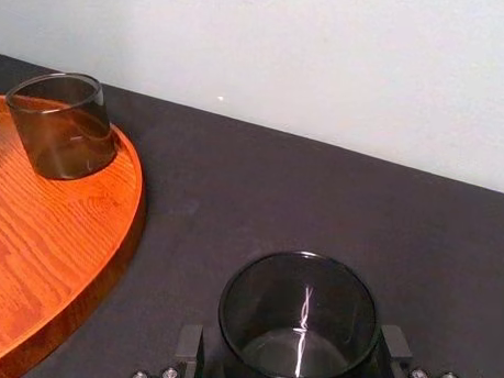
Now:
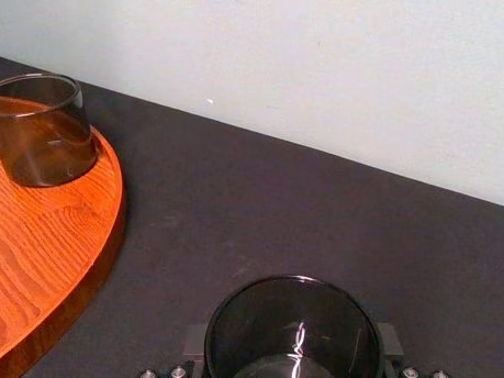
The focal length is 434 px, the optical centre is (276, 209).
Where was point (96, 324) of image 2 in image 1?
[122, 302]
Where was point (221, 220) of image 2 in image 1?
[234, 208]
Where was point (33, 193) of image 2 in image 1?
[58, 185]
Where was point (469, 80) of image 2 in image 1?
[467, 73]
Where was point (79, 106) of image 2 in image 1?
[100, 103]
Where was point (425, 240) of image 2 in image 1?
[427, 224]
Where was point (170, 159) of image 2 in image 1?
[185, 153]
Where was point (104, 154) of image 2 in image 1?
[123, 148]
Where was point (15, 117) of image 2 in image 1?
[42, 113]
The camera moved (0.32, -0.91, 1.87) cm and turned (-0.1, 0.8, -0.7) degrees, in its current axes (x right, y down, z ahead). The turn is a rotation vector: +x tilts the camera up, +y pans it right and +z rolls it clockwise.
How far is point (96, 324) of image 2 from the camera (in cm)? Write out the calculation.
Match in image 1: (122, 302)
Lens distortion: small
With the camera's turn undone = (122, 302) rotated by (0.1, -0.8, 0.7) degrees = (114, 300)
Parallax in y = 300 - 324 = -24 px
Pixels from centre = 300 - 209 = 91 px
Depth = (focal length * move down - pixels from centre * move ahead) / parallax = (434 * (-0.91) - 91 * 1.87) / (-24) = (-394.94 - 170.17) / (-24) = -565.11 / (-24) = 23.5 cm
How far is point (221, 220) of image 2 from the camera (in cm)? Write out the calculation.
Match in image 1: (234, 208)
Lens distortion: small
With the camera's turn undone = (234, 208) rotated by (0.1, -0.8, 0.7) degrees = (228, 207)
Parallax in y = 207 - 220 = -13 px
Pixels from centre = 207 - 209 = -2 px
Depth = (focal length * move down - pixels from centre * move ahead) / parallax = (434 * (-0.91) - (-2) * 1.87) / (-13) = (-394.94 - (-3.74)) / (-13) = -391.2 / (-13) = 30.1 cm
